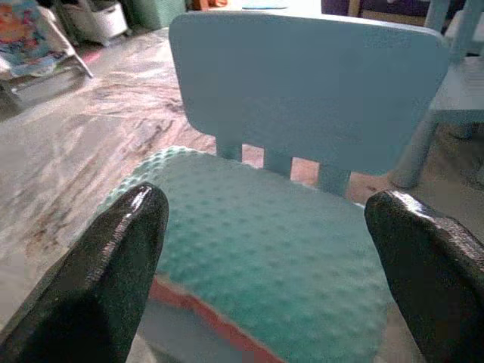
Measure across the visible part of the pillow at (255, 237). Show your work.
True span ≈ 42.0 cm
Edge pixels: (144, 160), (382, 326)
Apparent span = √((382 - 144)² + (326 - 160)²) = 290 px
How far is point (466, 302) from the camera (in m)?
0.061
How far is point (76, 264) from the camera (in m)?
0.061
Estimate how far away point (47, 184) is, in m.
1.238
